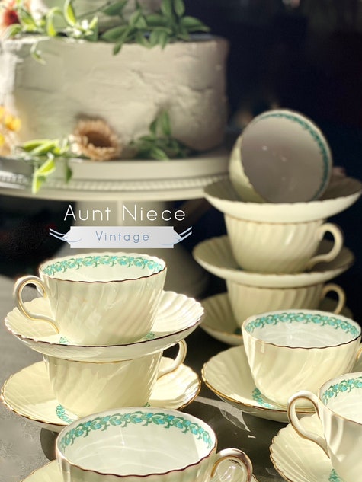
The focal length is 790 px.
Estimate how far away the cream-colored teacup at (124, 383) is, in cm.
62.0
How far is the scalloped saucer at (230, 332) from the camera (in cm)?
90.2
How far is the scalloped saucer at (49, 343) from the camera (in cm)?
61.6
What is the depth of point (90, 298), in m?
0.586
